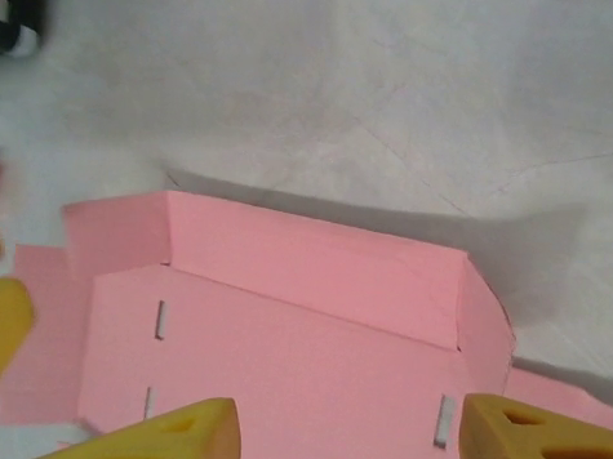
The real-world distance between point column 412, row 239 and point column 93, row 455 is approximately 14.3 centimetres.
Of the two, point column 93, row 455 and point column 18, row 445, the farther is point column 18, row 445.
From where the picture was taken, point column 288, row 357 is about 22.1 centimetres away.
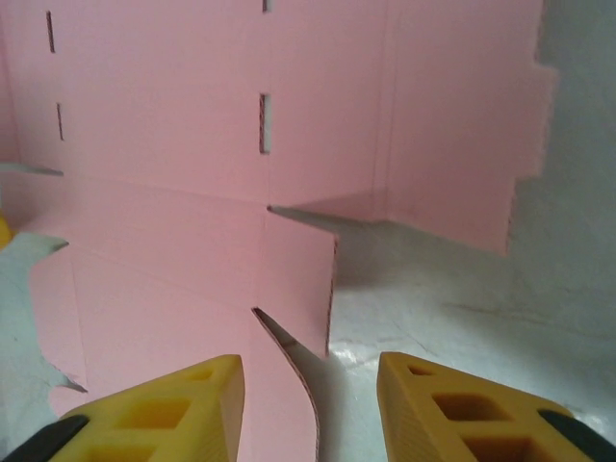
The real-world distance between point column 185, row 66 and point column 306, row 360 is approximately 12.2 centimetres.
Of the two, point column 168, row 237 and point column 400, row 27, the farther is point column 168, row 237.
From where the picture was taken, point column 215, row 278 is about 15.5 centimetres away.
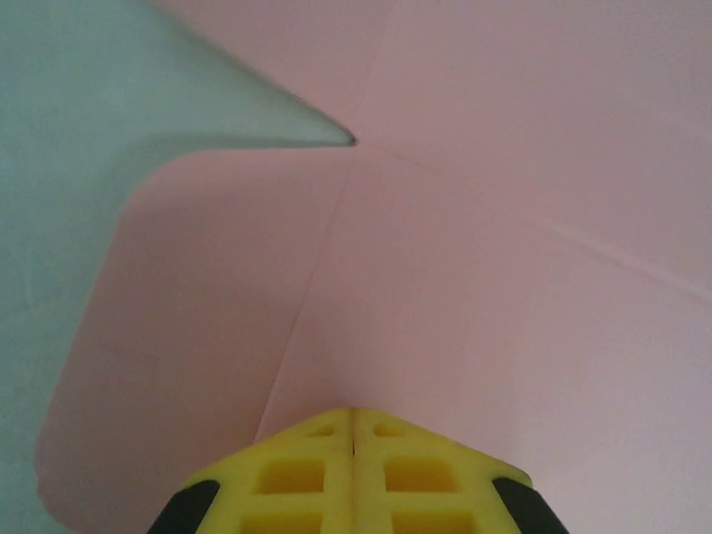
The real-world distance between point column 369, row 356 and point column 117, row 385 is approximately 5.2 centimetres.
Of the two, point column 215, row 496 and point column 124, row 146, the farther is point column 124, row 146.
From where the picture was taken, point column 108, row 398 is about 8.6 centimetres away.
